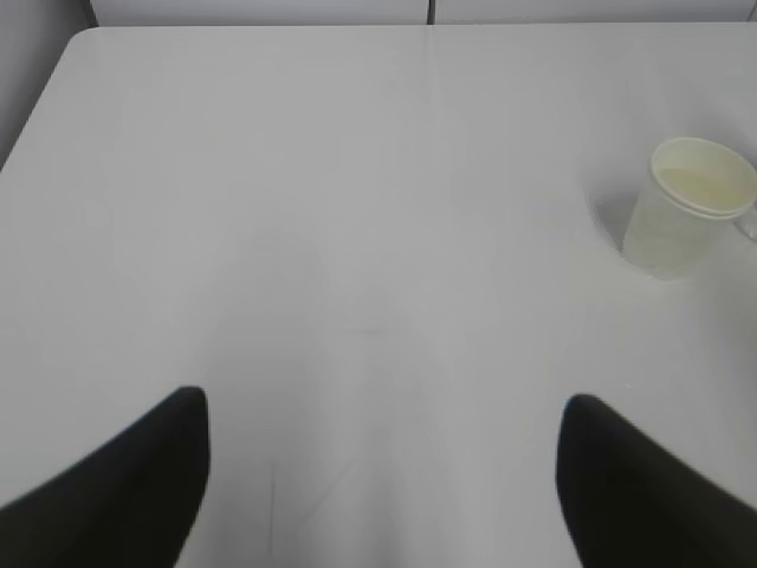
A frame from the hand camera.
Input: How far must I push the gripper forward so the fingertips line up with the cup seen at (688, 207)? Give it in cm. Just the number.
Output: 26
Input: Side offset from my fingertips to the cup seen at (688, 207)? Give it in cm.
Output: 20 right
